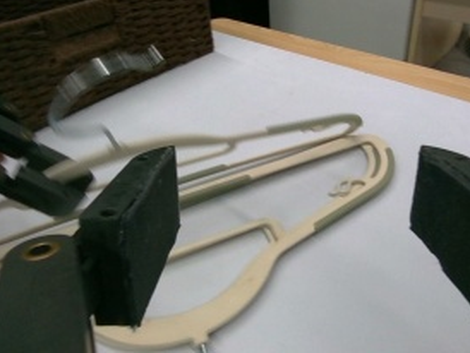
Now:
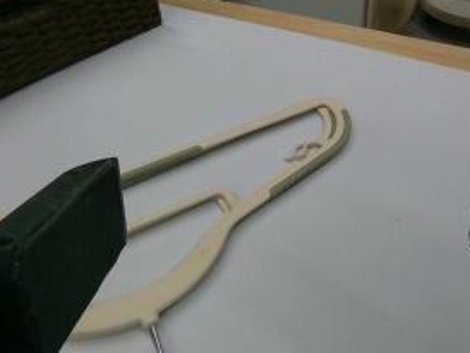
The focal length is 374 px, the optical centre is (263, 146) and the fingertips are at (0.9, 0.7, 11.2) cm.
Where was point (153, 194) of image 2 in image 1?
[203, 219]
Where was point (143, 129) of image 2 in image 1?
[195, 154]
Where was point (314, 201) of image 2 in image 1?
[357, 238]
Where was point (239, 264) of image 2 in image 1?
[283, 294]
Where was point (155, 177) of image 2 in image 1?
[205, 202]
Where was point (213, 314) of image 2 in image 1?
[259, 340]
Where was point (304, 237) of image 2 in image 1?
[346, 273]
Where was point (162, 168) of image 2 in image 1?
[211, 194]
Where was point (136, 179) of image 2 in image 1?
[187, 203]
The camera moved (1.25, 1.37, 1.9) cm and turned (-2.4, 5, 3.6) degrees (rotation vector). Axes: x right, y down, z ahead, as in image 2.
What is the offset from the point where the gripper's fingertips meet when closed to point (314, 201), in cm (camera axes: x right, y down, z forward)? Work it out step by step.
Match in image 1: (357, 238)
Lens distortion: small
Without the rotation = (357, 238) rotated by (2.4, -5, -3.6) degrees = (327, 215)
Disparity in y = 215 - 201 = 14 px
Pixels from centre = 215 - 146 = 69 px
Depth = (focal length * move down - pixels from centre * move ahead) / disparity = (374 * 1.37 - 69 * 1.9) / 14 = (512.38 - 131.1) / 14 = 381.28 / 14 = 27.2 cm
Right of the camera = (x - centre x) * depth / focal length = (314 - 263) * 27.2 / 374 = 3.7 cm
Down from the camera = (y - centre y) * depth / focal length = (201 - 146) * 27.2 / 374 = 4.0 cm
Offset = (right, down, depth) - fingertips = (3.7, 4.0, 27.2) - (0.9, 0.7, 11.2) = (2.8, 3.3, 16.0) cm
Between the fingers? no
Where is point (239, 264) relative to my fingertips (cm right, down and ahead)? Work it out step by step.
Match in image 1: (283, 294)
Lens distortion: small
Without the rotation = (283, 294) rotated by (2.4, -5, -3.6) degrees = (259, 275)
Disparity in x = 259 - 239 = 20 px
Pixels from centre = 259 - 263 = -4 px
Depth = (focal length * move right - pixels from centre * move ahead) / disparity = (374 * 1.25 - (-4) * 1.9) / 20 = (467.5 - (-7.6)) / 20 = 475.1 / 20 = 23.8 cm
Right of the camera = (x - centre x) * depth / focal length = (239 - 263) * 23.8 / 374 = -1.5 cm
Down from the camera = (y - centre y) * depth / focal length = (264 - 146) * 23.8 / 374 = 7.5 cm
Offset = (right, down, depth) - fingertips = (-1.5, 7.5, 23.8) - (0.9, 0.7, 11.2) = (-2.4, 6.8, 12.6) cm
Between the fingers? no
